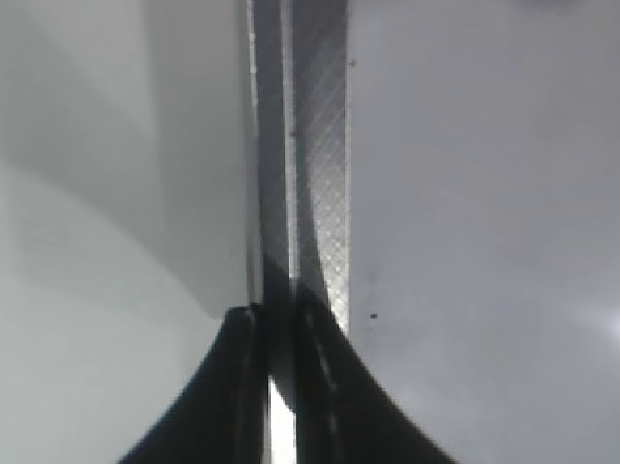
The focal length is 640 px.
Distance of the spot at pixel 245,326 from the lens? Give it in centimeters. 10.8 centimeters.
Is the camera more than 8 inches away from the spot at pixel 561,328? Nope.
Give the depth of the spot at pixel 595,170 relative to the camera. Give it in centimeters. 14.7 centimeters.
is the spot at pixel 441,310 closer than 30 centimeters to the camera Yep.
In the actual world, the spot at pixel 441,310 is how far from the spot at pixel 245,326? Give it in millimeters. 63 millimeters.
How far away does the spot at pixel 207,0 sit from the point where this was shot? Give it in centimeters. 11.4 centimeters.
